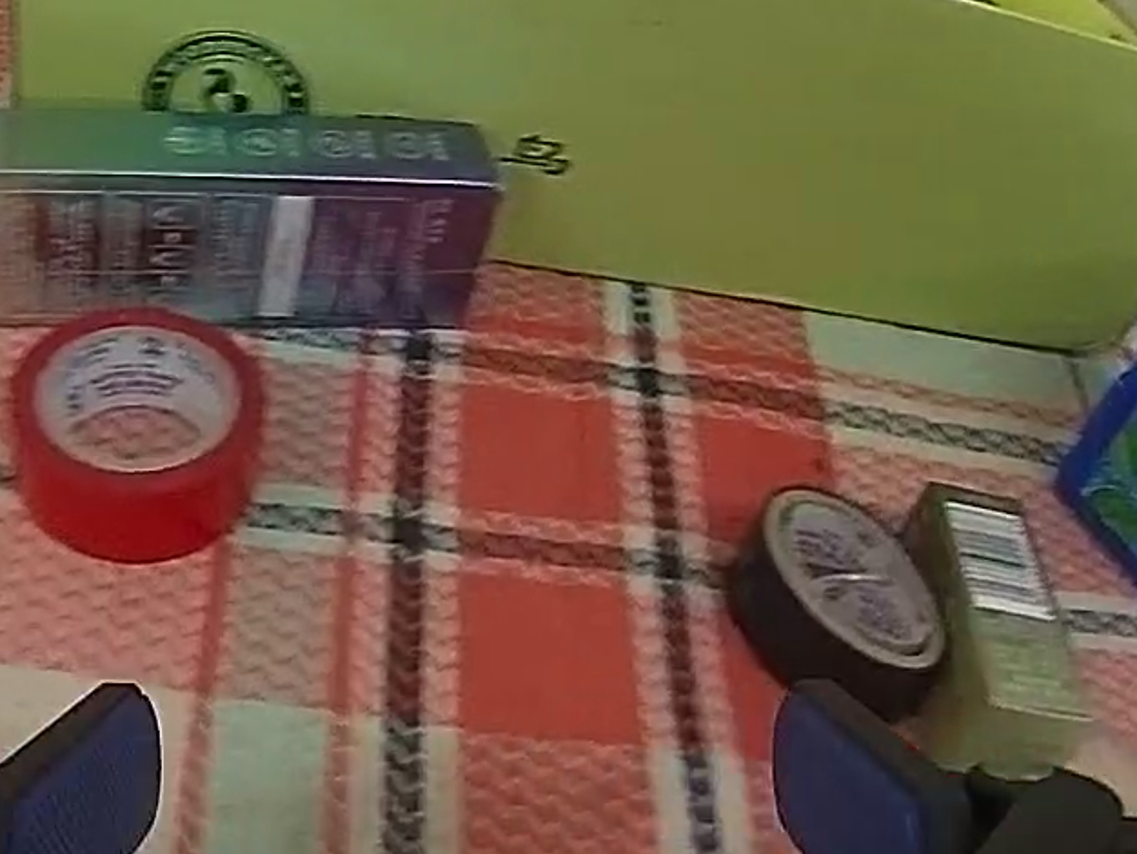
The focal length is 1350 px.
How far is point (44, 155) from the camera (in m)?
0.246
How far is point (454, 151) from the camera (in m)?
0.272
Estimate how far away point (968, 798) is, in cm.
10.3
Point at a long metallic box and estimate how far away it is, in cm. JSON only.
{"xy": [131, 220], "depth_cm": 25.5}
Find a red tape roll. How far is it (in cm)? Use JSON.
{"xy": [135, 433], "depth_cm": 23.1}
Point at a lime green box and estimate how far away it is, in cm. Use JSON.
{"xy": [667, 129], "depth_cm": 28.3}
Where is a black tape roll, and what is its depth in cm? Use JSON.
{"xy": [840, 602], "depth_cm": 23.4}
